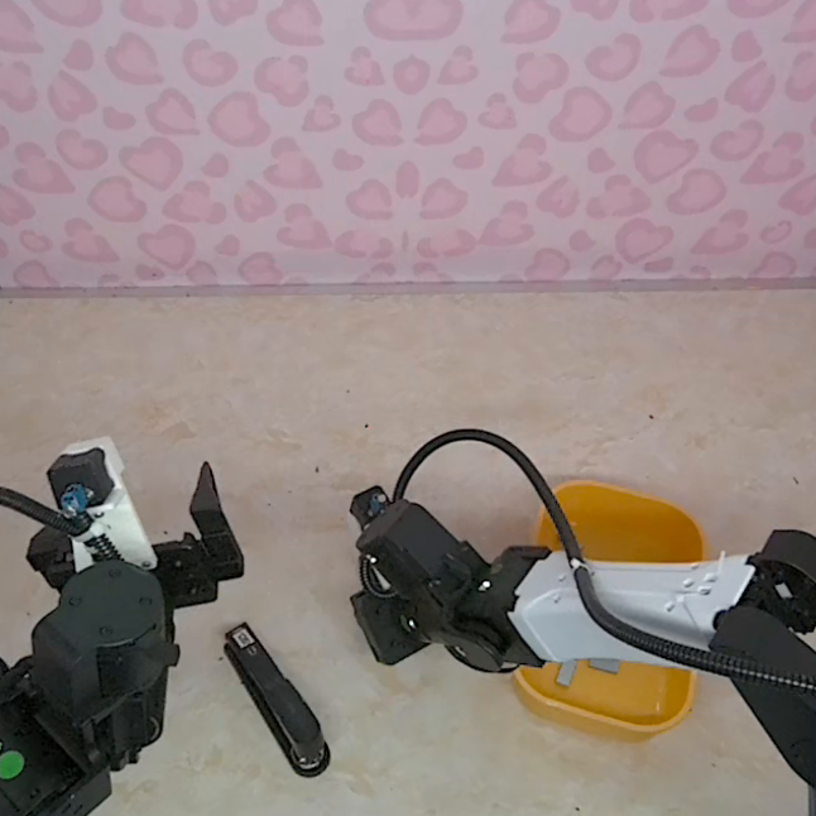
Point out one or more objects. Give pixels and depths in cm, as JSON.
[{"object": "black stapler", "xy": [289, 716], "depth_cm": 85.8}]
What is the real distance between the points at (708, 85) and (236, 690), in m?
0.813
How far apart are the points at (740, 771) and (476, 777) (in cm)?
23.9
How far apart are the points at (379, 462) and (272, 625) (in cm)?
22.1
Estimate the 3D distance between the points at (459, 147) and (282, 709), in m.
0.647
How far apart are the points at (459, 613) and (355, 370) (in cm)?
49.2
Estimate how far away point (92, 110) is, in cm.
106.6
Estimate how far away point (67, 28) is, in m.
0.990
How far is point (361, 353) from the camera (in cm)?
117.7
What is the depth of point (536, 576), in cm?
66.8
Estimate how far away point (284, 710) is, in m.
0.862
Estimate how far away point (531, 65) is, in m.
1.030
